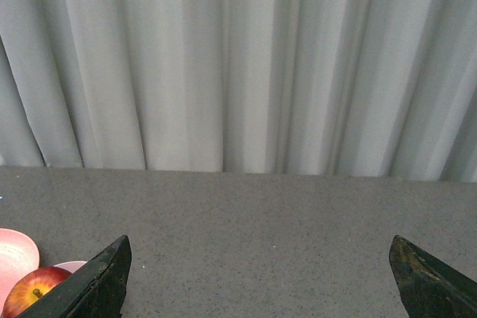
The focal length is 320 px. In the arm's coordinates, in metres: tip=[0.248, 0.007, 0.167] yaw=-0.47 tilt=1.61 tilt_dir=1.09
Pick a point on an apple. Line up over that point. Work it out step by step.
Apple: at (30, 288)
Spot straight below the gripper: below the picture
Error right in the picture ≈ -0.216 m
Error up in the picture ≈ 0.153 m
Picture right, in the arm's axes = (cos(yaw), sin(yaw)) = (cos(-0.47), sin(-0.47)) = (0.892, -0.453)
Picture up, in the arm's axes = (-sin(yaw), cos(yaw)) = (0.453, 0.892)
Move = error right × picture right + error up × picture up = -0.216 × (0.892, -0.453) + 0.153 × (0.453, 0.892) = (-0.123, 0.234) m
New position = tip + move = (0.248, 0.007) + (-0.123, 0.234) = (0.125, 0.241) m
Length of the move = √((-0.123)² + 0.234²) = 0.264 m
Lined up before moving (within 0.02 m)? 0.264 ≥ 0.02, so no
